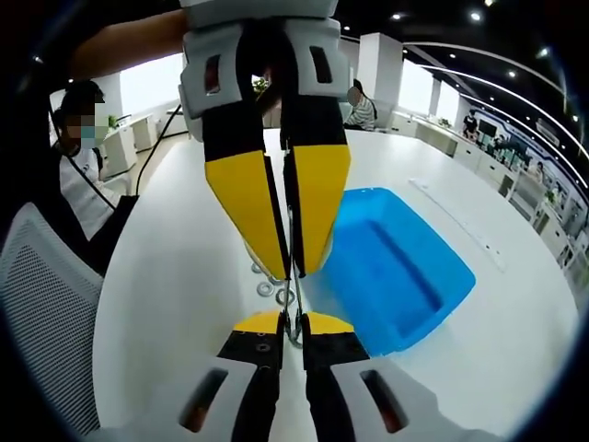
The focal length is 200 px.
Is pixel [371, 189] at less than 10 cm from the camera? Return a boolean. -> false
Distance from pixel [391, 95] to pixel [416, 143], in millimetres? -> 3585
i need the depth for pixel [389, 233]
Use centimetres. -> 23.2
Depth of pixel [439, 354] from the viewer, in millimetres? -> 114
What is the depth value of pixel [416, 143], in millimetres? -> 758
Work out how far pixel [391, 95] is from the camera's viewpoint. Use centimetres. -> 306.3
